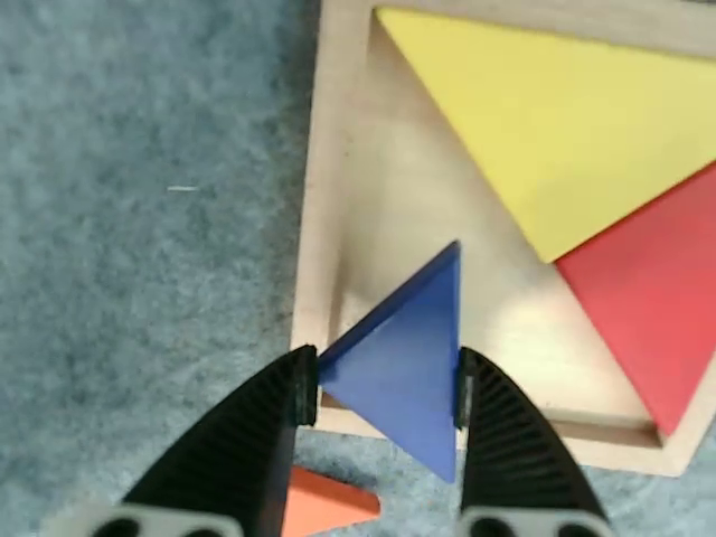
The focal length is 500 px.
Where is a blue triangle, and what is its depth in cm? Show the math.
Pixel: (392, 368)
Edge pixels: (320, 358), (456, 362)
Apparent size = sqrt((456 - 320)**2 + (362 - 358)**2) = 136 px
Real size ~ 3.1 cm
Distance from the camera = focal length * real size / apparent size = 500 * 3.1 / 136 = 11.4 cm
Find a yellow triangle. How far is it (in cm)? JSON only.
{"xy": [580, 129], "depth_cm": 11.1}
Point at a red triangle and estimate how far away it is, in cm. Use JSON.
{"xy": [642, 279], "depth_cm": 12.5}
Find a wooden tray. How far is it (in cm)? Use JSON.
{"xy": [396, 189], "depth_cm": 12.6}
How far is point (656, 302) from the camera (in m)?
0.127
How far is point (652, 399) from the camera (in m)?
0.139
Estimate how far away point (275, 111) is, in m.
0.120
